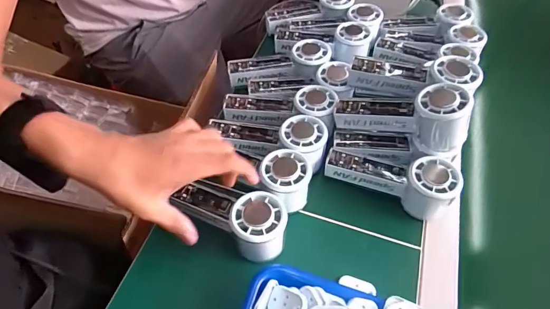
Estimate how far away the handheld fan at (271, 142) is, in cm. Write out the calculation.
Opposite edges: (210, 119), (324, 154)
Physical size: about 15.2 cm
Size in pixels = sqrt((324 - 210)^2 + (154 - 119)^2) = 119 px
Focal length: about 380 px
Distance = focal length * physical size / size in pixels = 380 * 15.2 / 119 = 48.5 cm
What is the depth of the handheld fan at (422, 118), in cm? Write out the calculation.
Opposite edges: (338, 102), (468, 127)
Physical size: about 16.0 cm
Size in pixels = sqrt((468 - 338)^2 + (127 - 102)^2) = 132 px
Distance = focal length * physical size / size in pixels = 380 * 16.0 / 132 = 46.1 cm
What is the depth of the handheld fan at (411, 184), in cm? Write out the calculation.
Opposite edges: (332, 148), (450, 205)
Physical size: about 15.9 cm
Size in pixels = sqrt((450 - 332)^2 + (205 - 148)^2) = 131 px
Distance = focal length * physical size / size in pixels = 380 * 15.9 / 131 = 46.1 cm
